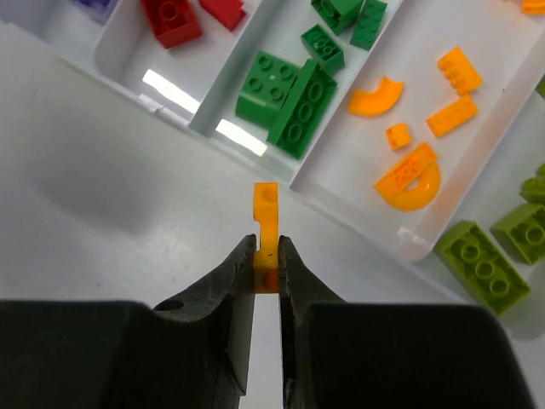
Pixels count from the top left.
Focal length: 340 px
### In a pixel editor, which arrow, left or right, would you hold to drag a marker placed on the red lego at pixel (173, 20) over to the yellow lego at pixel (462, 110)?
right

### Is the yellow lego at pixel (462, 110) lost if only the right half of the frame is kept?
no

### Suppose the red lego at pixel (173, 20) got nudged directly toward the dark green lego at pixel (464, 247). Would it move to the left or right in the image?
right

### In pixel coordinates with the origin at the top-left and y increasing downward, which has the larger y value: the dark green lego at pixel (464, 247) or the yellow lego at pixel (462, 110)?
the dark green lego

